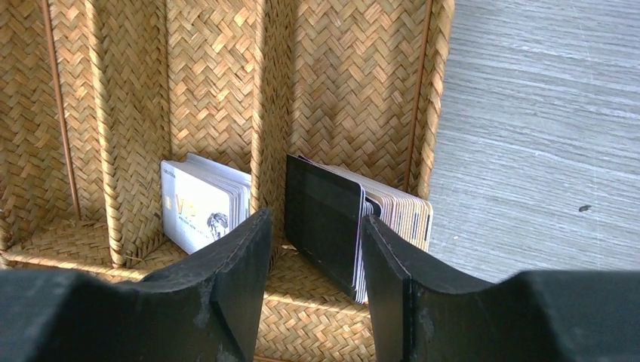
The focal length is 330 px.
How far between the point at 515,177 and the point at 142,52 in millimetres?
238

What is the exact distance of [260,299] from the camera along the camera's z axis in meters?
0.126

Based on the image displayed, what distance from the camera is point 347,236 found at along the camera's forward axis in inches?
6.24

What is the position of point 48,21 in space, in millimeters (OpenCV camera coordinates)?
(-180, -106, 213)

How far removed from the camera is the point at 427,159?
145 millimetres

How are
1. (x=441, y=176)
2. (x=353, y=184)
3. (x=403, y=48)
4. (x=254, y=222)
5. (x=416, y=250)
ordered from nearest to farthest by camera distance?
1. (x=416, y=250)
2. (x=254, y=222)
3. (x=353, y=184)
4. (x=403, y=48)
5. (x=441, y=176)

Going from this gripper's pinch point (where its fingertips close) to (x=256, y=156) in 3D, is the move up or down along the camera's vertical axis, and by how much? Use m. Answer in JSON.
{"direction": "up", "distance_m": 0.029}

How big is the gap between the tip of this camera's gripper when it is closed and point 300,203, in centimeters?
4.4

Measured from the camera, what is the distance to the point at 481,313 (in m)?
0.046

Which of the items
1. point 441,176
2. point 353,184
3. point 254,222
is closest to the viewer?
point 254,222

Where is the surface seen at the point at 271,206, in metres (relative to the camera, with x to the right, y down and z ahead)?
(-0.029, 0.014, 0.188)

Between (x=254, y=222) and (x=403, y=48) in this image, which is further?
(x=403, y=48)

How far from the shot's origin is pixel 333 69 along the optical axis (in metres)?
0.196

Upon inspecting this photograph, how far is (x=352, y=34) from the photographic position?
0.191 metres

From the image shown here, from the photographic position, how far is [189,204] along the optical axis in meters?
0.193

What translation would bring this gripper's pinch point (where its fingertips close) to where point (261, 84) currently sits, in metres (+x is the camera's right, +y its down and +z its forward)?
(-0.025, -0.062, 0.000)

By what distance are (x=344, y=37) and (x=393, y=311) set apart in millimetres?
161

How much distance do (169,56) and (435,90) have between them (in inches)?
6.69

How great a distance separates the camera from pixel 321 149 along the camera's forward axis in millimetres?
210

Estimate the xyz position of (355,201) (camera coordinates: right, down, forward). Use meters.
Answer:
(0.015, 0.009, 0.150)

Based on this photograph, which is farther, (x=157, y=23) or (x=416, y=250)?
(x=157, y=23)

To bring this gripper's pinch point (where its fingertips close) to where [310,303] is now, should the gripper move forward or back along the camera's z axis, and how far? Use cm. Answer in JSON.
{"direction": "forward", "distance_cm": 2.4}

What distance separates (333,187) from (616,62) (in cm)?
17.3

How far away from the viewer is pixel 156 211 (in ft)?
0.718

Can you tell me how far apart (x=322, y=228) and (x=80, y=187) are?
0.639 ft

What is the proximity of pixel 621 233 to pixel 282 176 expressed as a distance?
214 mm

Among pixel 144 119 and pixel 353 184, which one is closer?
pixel 353 184
